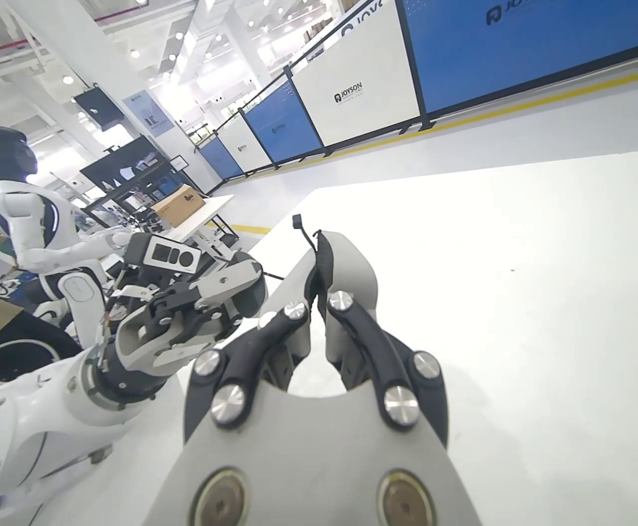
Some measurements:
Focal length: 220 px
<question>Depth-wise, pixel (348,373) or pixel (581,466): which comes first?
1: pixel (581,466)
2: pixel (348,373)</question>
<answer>2</answer>
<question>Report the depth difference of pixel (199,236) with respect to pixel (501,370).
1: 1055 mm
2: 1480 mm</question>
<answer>2</answer>
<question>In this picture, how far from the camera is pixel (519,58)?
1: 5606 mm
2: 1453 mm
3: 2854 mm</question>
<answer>2</answer>
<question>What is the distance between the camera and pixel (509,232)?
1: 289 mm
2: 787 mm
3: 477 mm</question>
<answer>1</answer>
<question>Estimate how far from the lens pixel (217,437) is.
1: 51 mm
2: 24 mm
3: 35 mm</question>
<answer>1</answer>
